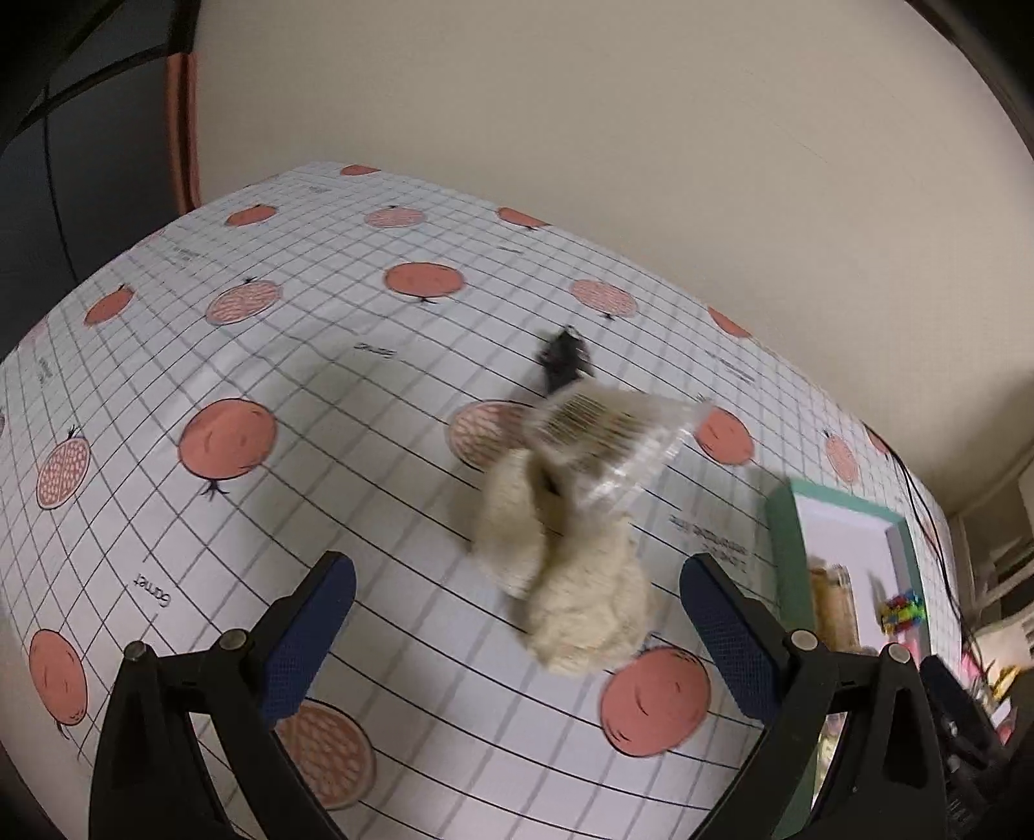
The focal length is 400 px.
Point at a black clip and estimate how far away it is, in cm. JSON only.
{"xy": [564, 359], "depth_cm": 26.6}
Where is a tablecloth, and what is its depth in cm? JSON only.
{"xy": [259, 362], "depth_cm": 23.3}
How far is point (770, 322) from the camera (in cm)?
41.7
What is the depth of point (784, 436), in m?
0.322
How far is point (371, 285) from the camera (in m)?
0.306
